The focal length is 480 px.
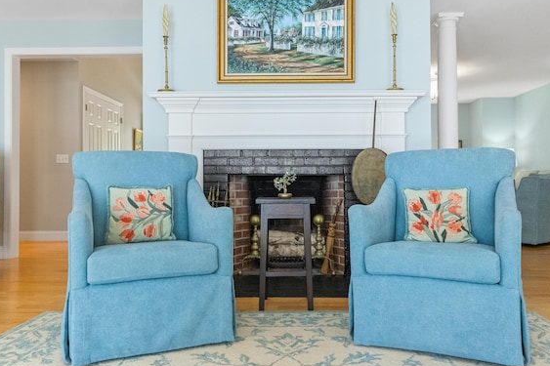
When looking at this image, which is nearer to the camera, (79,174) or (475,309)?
(475,309)

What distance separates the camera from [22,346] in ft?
7.44

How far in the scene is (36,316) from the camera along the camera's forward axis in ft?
9.20

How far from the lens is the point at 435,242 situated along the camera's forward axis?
2.31 meters

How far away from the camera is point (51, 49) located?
199 inches

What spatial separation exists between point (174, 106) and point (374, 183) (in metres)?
1.67

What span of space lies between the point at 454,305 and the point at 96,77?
6152 mm

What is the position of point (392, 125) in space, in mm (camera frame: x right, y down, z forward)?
(917, -451, 3696)

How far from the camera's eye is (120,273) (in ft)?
6.68

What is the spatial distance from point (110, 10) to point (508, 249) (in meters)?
4.27

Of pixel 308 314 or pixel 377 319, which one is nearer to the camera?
pixel 377 319

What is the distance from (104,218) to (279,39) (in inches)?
81.0

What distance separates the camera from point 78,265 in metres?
2.02

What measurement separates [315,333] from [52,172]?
16.5 feet

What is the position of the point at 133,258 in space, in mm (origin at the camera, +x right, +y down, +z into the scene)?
(-608, 323, 2065)

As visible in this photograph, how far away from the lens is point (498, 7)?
4.46m

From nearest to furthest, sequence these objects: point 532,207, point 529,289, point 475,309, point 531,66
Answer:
1. point 475,309
2. point 529,289
3. point 532,207
4. point 531,66

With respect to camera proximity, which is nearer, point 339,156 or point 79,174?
point 79,174

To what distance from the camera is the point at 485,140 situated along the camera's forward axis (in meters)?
9.57

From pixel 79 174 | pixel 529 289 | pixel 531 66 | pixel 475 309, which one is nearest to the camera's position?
pixel 475 309

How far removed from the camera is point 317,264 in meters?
4.06

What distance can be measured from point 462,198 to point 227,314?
4.28 ft

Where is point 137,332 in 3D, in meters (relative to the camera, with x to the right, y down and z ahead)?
(-0.59, 0.65, 2.08)
